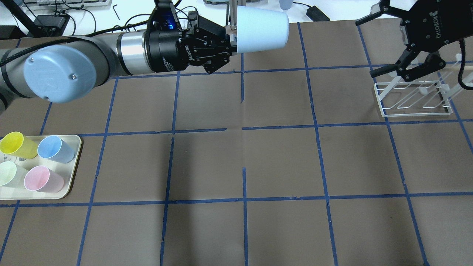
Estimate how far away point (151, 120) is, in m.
0.915
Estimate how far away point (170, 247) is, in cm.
74.0
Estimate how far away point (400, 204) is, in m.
0.757
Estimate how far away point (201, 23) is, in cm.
42.6
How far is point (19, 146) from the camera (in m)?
0.824
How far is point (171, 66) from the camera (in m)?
0.469
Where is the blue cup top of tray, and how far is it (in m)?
(51, 147), 0.846 m
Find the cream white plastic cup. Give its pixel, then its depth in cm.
(12, 174), 78.2 cm
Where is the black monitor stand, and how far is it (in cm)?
(6, 32), 117.0 cm
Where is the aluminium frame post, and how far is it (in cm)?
(233, 16), 100.4 cm
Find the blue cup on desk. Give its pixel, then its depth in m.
(284, 4), 1.187 m
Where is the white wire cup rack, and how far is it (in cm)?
(404, 99), 86.8 cm
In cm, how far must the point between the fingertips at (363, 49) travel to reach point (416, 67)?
9.2
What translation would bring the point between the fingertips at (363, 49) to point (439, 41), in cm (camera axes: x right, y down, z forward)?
9.4, 0.2, -4.6
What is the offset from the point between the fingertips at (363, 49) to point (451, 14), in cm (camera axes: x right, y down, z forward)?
8.2, -2.3, -8.2
